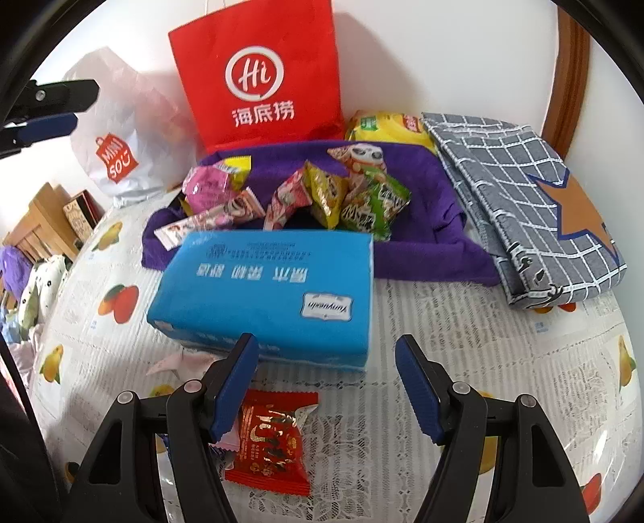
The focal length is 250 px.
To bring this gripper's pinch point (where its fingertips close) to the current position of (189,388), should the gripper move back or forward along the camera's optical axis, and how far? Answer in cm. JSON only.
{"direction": "back", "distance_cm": 6.1}

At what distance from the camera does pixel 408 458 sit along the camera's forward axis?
0.123 meters

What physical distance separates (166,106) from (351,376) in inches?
18.58

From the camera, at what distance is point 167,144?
0.302 meters

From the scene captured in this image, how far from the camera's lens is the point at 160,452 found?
122 mm

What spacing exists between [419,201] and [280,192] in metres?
0.153

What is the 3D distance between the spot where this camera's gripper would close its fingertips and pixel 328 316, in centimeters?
1.4

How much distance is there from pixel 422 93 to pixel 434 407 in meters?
0.476

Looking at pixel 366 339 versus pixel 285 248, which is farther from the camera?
pixel 285 248

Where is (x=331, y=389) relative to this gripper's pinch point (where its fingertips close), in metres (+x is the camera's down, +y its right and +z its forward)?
(0.044, 0.002, 0.031)

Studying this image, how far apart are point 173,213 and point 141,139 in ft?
0.543

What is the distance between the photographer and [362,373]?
0.541ft

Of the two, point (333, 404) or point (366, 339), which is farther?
point (333, 404)

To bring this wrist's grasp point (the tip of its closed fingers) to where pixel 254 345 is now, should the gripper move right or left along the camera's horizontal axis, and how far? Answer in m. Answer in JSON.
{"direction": "left", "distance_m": 0.034}

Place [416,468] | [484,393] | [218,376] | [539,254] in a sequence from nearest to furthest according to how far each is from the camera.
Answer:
[218,376]
[416,468]
[484,393]
[539,254]

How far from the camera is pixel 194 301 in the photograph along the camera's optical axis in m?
0.143

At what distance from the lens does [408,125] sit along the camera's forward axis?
0.332 meters

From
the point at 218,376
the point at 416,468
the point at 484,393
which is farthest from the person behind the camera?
the point at 484,393

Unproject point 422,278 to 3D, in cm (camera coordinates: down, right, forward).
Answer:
(0.4, 8.2, 20.4)

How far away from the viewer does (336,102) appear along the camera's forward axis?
27.6cm

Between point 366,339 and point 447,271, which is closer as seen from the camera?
point 366,339

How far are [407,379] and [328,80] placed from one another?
13.11 inches

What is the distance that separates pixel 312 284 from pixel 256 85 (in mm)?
299

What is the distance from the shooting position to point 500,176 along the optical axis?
10.26 inches

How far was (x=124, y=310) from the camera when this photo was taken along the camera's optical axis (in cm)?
21.2

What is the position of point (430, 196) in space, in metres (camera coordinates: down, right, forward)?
(-0.084, 0.112, 0.245)

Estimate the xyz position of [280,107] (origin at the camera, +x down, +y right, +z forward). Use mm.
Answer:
(-231, -65, 284)
